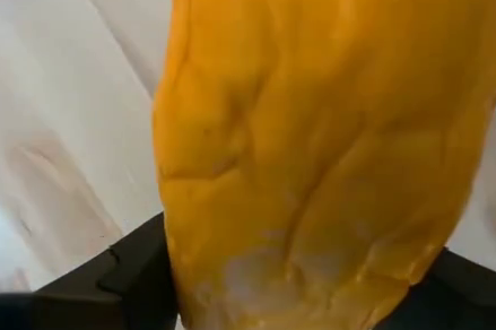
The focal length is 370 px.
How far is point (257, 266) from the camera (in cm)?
6.6
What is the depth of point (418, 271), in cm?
6.7
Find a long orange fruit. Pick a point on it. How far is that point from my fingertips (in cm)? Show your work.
Where the fingertips would meet: at (267, 218), depth ≈ 11.0 cm
Long orange fruit: at (321, 130), depth ≈ 5.5 cm
Ahead = object depth - fingertip depth = 5.5 - 11.0 = -5.5 cm
Right of the fingertips ≈ 0.3 cm
Down from the fingertips ≈ -2.3 cm
Total distance = √(ahead² + right² + down²) = √((-5.5)² + 0.3² + (-2.3)²) = 6.0 cm
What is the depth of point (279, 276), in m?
0.066
